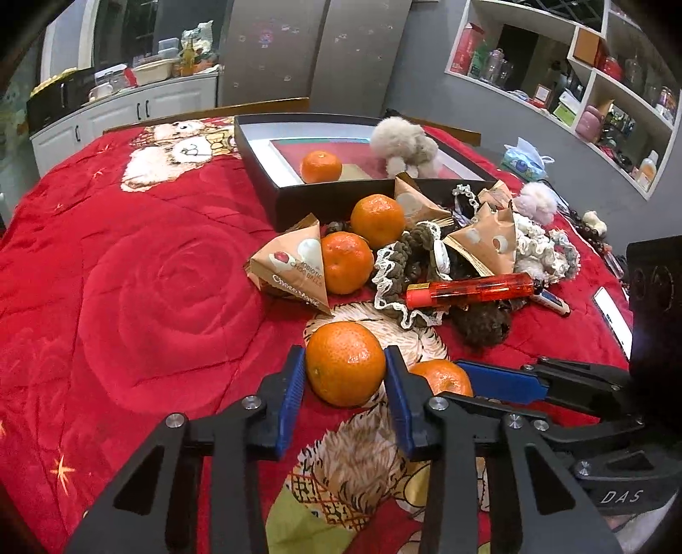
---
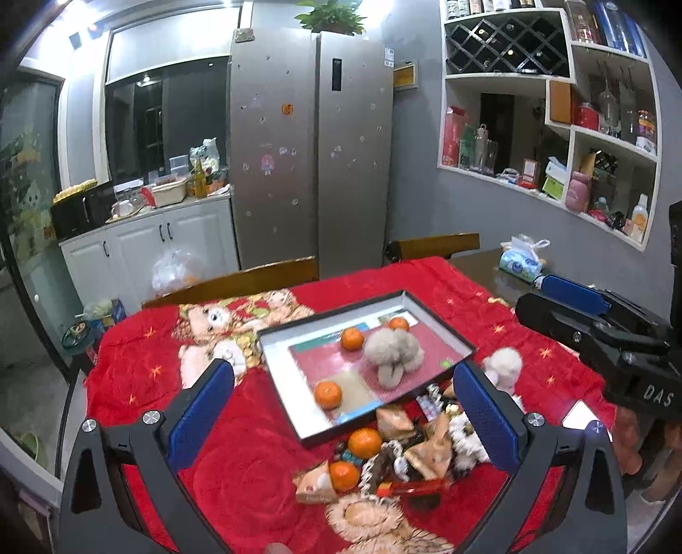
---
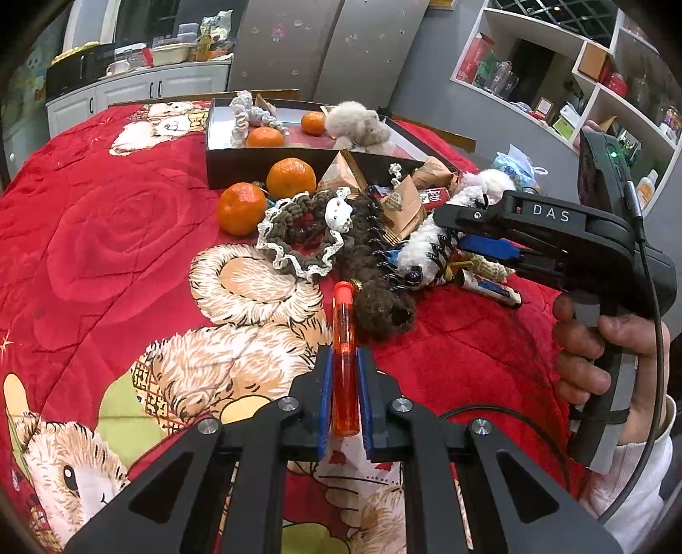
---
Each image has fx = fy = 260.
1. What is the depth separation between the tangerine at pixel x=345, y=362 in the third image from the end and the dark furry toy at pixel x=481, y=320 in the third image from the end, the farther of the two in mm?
35 millimetres behind.
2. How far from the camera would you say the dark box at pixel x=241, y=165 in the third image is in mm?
The camera is 196 millimetres from the dark box at pixel x=241, y=165 in the third image.
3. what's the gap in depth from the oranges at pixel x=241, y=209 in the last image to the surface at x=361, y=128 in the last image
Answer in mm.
Just about 106 millimetres.
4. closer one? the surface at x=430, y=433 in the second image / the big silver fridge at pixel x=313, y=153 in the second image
The surface at x=430, y=433 in the second image, by the look of it.
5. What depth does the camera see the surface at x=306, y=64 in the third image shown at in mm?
Its depth is about 925 millimetres.
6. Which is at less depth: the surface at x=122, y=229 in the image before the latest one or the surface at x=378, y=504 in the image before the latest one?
The surface at x=378, y=504 in the image before the latest one sits closer.
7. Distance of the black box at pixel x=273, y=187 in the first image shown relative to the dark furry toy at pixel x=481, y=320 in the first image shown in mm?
roughly 158 millimetres
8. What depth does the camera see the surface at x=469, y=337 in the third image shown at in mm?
175 millimetres.
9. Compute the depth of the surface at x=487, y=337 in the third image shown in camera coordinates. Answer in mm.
Estimated at 179 millimetres.
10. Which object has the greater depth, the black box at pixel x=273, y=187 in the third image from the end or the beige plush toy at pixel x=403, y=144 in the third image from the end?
The beige plush toy, it's more distant.
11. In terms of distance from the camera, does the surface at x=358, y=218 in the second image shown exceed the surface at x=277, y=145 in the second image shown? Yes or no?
yes
